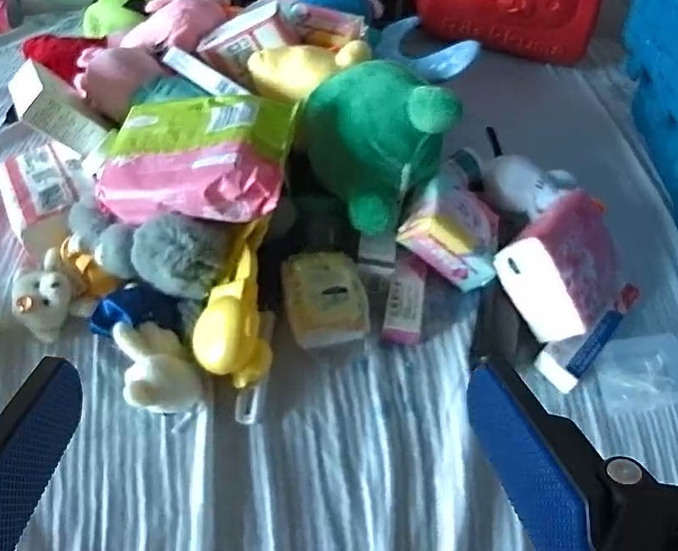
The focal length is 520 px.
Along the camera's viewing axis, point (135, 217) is 36 centimeters out.
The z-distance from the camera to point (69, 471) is 31 centimeters.
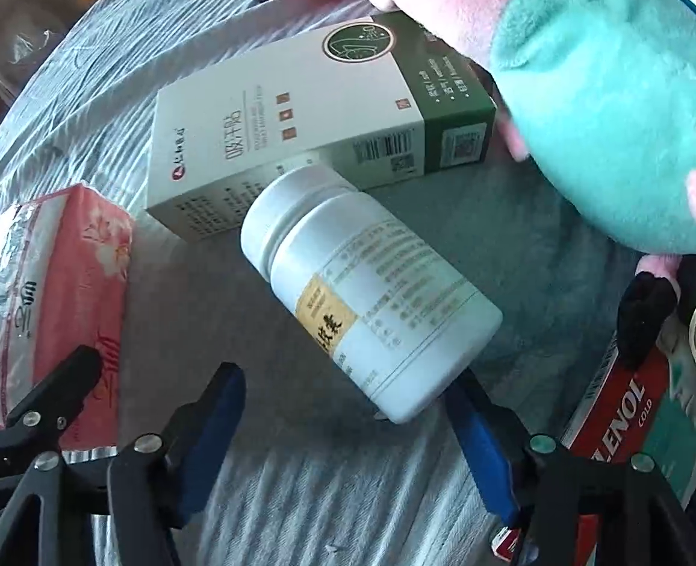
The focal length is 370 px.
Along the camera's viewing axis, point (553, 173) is 11 centimeters out.
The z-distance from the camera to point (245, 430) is 13 centimeters.
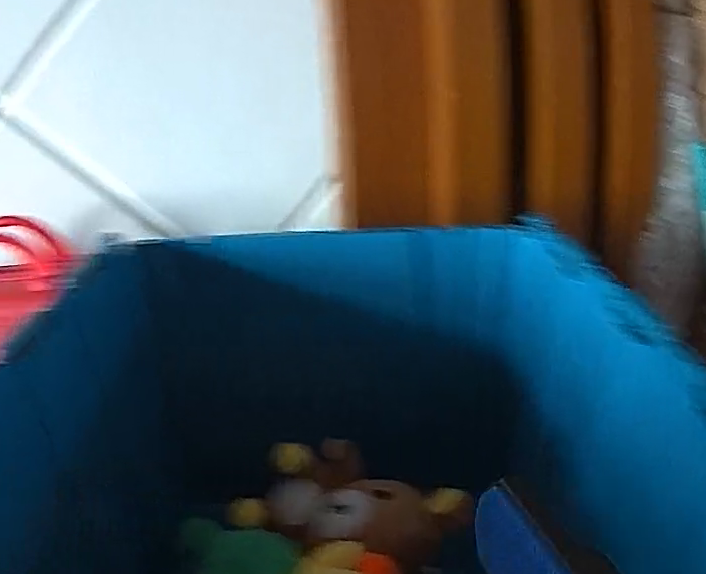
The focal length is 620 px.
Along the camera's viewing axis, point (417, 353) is 59 centimeters out.
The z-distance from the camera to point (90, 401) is 40 centimeters.
